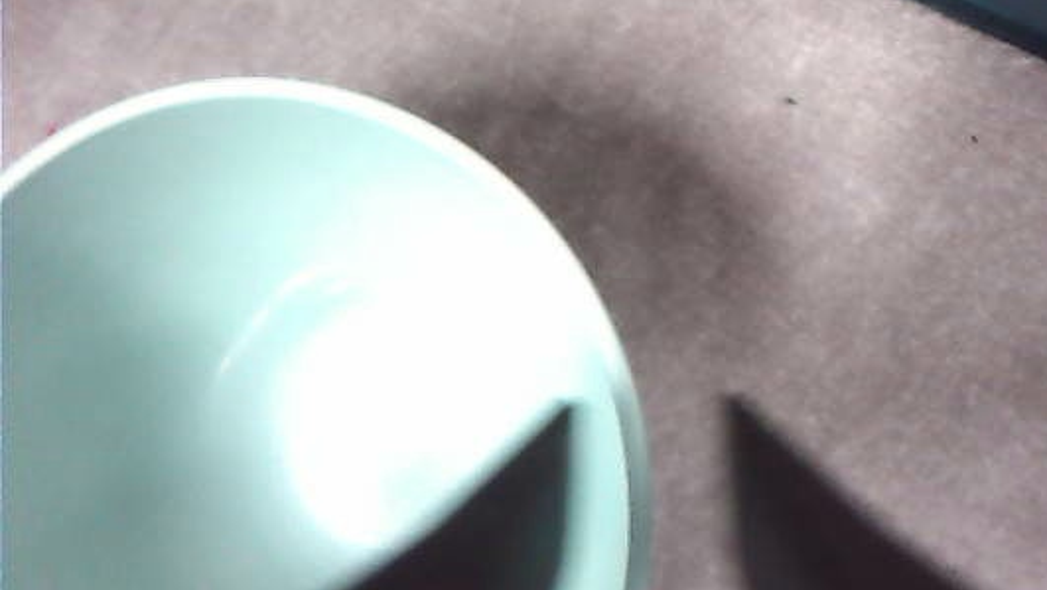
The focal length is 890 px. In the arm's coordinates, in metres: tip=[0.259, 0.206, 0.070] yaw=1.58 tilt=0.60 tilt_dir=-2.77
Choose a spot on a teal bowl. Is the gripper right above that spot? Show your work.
Teal bowl: at (290, 318)
Where the gripper would land: (653, 426)
Gap right in the image ≈ -0.076 m
Gap up in the image ≈ 0.017 m
Image right, in the arm's axes = (cos(yaw), sin(yaw)) = (cos(1.58), sin(1.58)) = (-0.009, 1.000)
Image up, in the arm's axes = (-sin(yaw), cos(yaw)) = (-1.000, -0.009)
Move = gap right · image right + gap up · image up = -0.076 · (-0.009, 1.000) + 0.017 · (-1.000, -0.009) = (-0.016, -0.076) m
Goal = tip + move = (0.259, 0.206) + (-0.016, -0.076) = (0.243, 0.130) m
Distance to move = √((-0.016)² + (-0.076)²) = 0.078 m
Lined up (within 0.02 m)? 0.078 ≥ 0.02, so no
